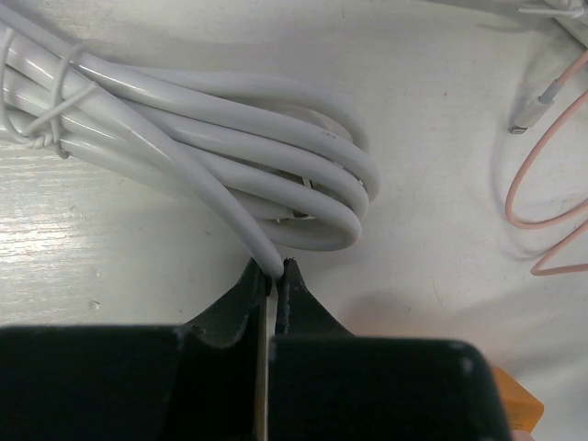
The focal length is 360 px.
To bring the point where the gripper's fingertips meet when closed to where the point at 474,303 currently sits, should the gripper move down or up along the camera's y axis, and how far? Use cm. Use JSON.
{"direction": "down", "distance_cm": 3.0}

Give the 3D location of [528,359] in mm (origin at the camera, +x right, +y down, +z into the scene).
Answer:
(167, 97, 251)

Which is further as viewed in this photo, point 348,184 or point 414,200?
point 414,200

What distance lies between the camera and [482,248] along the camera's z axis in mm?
195

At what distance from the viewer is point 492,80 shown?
0.521 ft

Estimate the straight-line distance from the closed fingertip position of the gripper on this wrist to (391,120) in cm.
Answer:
7.7

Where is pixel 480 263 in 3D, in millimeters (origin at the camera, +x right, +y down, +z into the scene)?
(104, 23, 199)

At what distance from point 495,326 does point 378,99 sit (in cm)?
16.9

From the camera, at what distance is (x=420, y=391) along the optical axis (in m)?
0.03

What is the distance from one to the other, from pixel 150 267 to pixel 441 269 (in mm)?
144

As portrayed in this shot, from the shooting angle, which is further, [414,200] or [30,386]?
[414,200]

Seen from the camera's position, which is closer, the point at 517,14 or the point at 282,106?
the point at 282,106

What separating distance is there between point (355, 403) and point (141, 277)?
4.94 inches

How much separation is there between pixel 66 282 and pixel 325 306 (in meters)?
0.11

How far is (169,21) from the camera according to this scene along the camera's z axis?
111 millimetres

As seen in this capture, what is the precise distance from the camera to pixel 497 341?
23.1 cm

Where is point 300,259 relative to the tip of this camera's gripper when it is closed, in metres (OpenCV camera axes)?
(0.010, -0.002, 0.009)

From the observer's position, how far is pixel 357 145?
0.465ft

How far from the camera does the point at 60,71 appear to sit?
0.09 m

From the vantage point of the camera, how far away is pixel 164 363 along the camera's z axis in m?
0.03

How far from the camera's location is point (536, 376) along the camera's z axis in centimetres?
26.2

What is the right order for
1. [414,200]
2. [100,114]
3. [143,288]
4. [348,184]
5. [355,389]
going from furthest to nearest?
[414,200]
[143,288]
[348,184]
[100,114]
[355,389]

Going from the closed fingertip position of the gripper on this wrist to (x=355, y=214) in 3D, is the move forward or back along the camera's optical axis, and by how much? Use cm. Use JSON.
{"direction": "back", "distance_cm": 2.4}

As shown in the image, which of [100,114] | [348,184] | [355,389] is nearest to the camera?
[355,389]

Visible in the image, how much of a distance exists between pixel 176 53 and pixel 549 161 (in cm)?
19.1

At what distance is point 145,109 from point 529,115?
160mm

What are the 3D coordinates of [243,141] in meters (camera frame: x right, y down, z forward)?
(-0.015, -0.024, 0.105)
